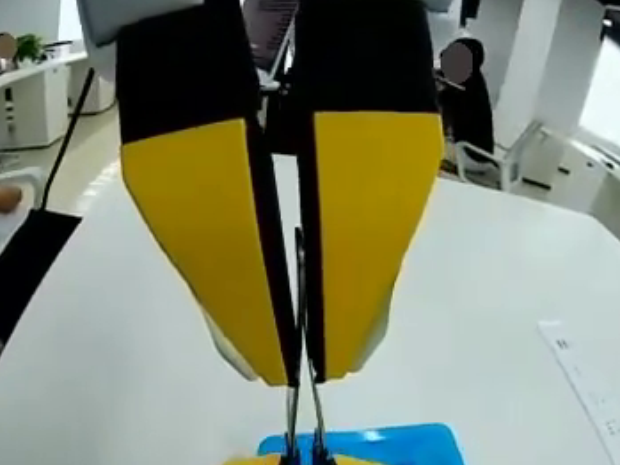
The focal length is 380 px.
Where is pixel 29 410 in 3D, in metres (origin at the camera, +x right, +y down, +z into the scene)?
(-0.217, 0.126, 0.203)

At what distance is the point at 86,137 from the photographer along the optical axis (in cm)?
294.2

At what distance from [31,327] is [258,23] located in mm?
816

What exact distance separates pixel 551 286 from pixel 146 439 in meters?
0.556

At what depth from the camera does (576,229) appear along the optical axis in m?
0.731

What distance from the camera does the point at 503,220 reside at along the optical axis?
0.654 meters

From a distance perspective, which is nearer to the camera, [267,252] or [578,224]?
[267,252]

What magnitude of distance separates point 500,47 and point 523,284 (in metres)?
4.603

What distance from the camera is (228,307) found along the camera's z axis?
61mm

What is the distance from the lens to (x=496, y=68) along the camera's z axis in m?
3.945

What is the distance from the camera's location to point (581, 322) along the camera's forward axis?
16.30 inches

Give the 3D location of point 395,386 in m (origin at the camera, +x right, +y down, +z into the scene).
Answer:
(0.073, 0.128, 0.292)

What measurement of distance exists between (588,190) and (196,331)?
3261 mm

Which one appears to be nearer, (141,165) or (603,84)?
(141,165)

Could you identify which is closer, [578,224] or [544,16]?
[578,224]

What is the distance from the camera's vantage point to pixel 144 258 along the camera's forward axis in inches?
15.35

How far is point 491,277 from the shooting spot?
470 millimetres
